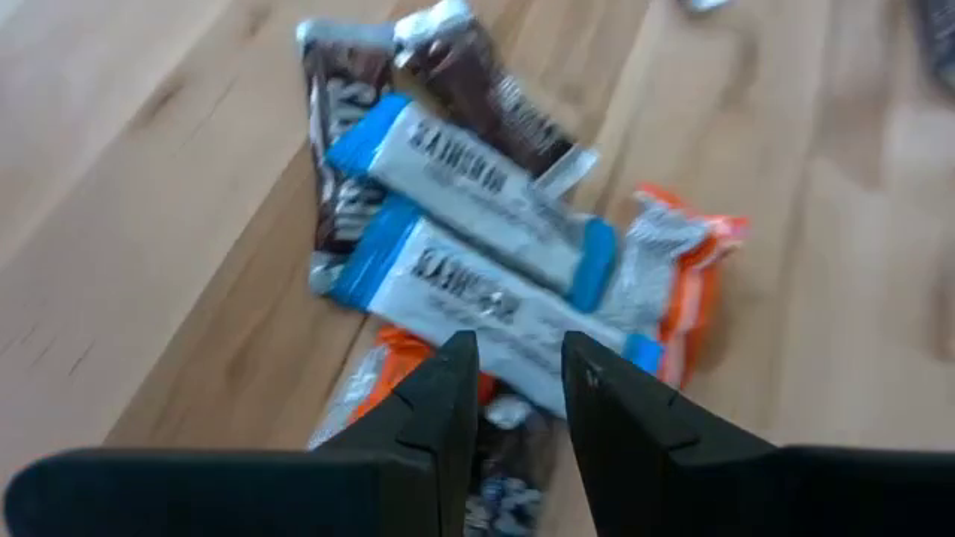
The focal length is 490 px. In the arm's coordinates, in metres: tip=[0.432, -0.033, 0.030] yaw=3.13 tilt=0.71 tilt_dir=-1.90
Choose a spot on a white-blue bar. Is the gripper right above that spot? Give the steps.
White-blue bar: at (500, 311)
Going straight down, the gripper lands at: (496, 369)
Error right in the picture ≈ 0.001 m
Error up in the picture ≈ 0.016 m
Picture right, in the arm's axes = (cos(yaw), sin(yaw)) = (cos(3.13), sin(3.13)) = (-1.000, 0.012)
Picture up, in the arm's axes = (-sin(yaw), cos(yaw)) = (-0.012, -1.000)
Move = error right * picture right + error up * picture up = 0.001 * (-1.000, 0.012) + 0.016 * (-0.012, -1.000) = (-0.001, -0.016) m
Target = tip + move = (0.432, -0.033) + (-0.001, -0.016) = (0.431, -0.049) m
Distance to move = sqrt((-0.001)^2 + (-0.016)^2) = 0.016 m
Lined up (within 0.02 m)? 0.016 < 0.02, so yes
